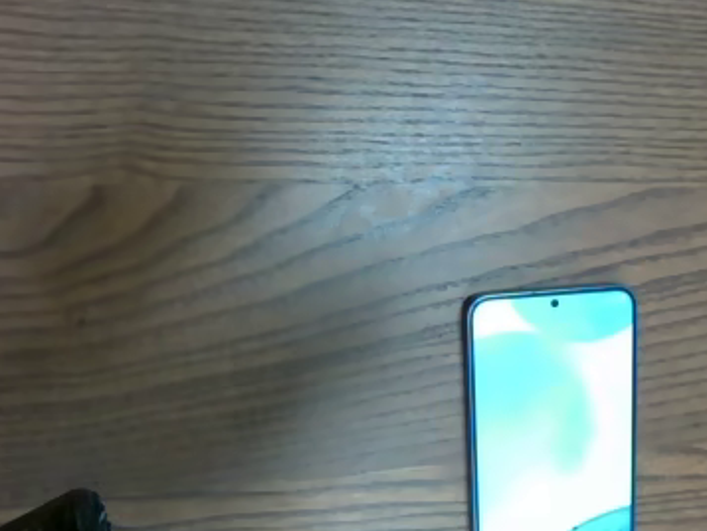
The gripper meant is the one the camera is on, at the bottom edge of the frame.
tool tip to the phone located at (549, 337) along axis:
16.6 centimeters
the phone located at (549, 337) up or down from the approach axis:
Down
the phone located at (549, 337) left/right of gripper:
Right
